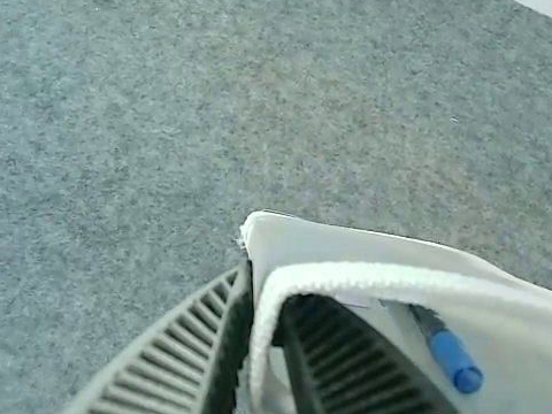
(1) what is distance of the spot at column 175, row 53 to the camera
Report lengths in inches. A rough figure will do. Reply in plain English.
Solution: The distance from the camera to the spot at column 175, row 53 is 14 in.
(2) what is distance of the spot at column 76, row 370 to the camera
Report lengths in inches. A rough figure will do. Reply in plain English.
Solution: The distance from the camera to the spot at column 76, row 370 is 10 in.
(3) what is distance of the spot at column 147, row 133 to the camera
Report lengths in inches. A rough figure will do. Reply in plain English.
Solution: The distance from the camera to the spot at column 147, row 133 is 13 in.
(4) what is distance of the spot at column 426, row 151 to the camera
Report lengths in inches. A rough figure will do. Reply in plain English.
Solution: The distance from the camera to the spot at column 426, row 151 is 13 in.
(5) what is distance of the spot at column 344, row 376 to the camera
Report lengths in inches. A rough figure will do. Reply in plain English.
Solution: The distance from the camera to the spot at column 344, row 376 is 4 in.
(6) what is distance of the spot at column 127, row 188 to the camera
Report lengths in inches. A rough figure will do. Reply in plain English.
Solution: The distance from the camera to the spot at column 127, row 188 is 12 in.
